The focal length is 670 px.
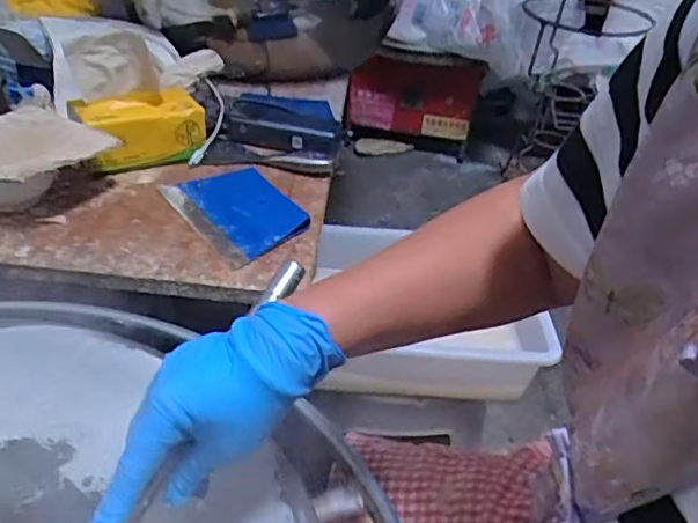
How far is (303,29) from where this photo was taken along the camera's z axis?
1.118m

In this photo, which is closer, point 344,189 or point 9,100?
point 9,100

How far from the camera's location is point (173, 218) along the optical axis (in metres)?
0.803

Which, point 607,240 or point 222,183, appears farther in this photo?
point 222,183

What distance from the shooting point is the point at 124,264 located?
2.334 feet

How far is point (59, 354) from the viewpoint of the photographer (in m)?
0.576

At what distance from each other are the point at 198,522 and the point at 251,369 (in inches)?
5.71

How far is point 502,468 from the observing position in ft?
1.887

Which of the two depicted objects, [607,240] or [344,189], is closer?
[607,240]

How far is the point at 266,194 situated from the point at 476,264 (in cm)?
44.9

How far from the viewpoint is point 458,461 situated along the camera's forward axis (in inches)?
23.62

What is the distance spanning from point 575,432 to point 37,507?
36.3cm

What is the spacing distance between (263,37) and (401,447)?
755 millimetres

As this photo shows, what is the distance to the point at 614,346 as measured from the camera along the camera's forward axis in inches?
12.64

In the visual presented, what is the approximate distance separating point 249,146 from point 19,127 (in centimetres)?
28.9

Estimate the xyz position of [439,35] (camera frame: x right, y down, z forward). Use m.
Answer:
(0.243, -0.609, 1.799)

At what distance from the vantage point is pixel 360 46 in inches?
46.59

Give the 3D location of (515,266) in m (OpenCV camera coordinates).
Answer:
(0.108, 0.003, 0.432)

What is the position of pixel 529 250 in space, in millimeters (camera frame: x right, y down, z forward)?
(116, -7, 431)

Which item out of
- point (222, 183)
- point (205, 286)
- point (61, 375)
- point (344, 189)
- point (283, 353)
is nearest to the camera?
point (283, 353)

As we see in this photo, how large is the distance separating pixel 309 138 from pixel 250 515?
58.8 cm

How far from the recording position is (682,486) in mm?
239

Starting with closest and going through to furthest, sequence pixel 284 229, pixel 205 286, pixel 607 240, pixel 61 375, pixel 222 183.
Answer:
1. pixel 607 240
2. pixel 61 375
3. pixel 205 286
4. pixel 284 229
5. pixel 222 183
